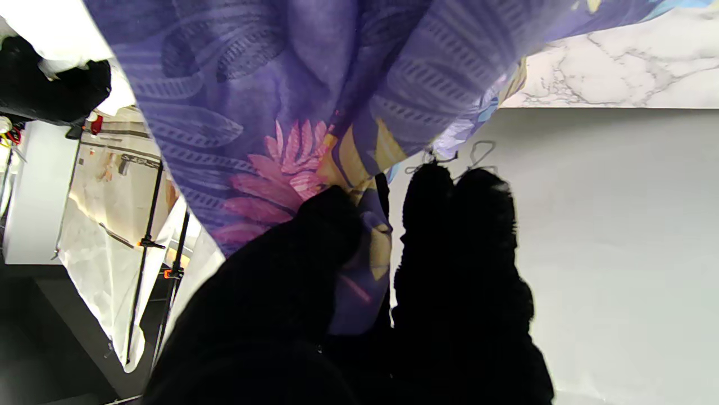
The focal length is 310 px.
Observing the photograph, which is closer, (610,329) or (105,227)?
(610,329)

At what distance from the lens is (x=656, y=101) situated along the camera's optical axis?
1.076 ft

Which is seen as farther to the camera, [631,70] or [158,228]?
[158,228]

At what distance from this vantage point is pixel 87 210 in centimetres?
186.3

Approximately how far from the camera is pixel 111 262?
1.559 metres

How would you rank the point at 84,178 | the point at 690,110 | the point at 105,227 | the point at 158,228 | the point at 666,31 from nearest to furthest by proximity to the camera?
the point at 666,31, the point at 690,110, the point at 158,228, the point at 105,227, the point at 84,178

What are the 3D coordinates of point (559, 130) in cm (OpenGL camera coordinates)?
(28.2, 11.5, -41.5)

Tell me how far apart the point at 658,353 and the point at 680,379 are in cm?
3.5

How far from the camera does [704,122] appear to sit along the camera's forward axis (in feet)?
1.075

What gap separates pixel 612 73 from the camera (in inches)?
11.90

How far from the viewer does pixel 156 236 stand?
1407 mm

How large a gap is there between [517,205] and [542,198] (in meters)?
0.031

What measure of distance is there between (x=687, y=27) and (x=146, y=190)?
1764mm

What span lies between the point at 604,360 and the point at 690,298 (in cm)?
11.8

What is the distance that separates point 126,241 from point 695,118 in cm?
190.8

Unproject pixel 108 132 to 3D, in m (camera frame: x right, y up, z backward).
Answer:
(-1.536, 0.518, -1.908)

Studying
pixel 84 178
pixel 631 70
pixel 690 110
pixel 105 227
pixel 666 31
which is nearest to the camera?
pixel 666 31

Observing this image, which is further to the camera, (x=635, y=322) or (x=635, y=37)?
(x=635, y=322)

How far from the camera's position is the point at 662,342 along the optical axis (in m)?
0.349

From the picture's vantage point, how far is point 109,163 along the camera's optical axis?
1.781 m

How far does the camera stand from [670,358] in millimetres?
347

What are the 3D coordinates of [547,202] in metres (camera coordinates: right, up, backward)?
(0.257, 0.016, -0.403)

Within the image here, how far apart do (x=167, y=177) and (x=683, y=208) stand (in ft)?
5.481
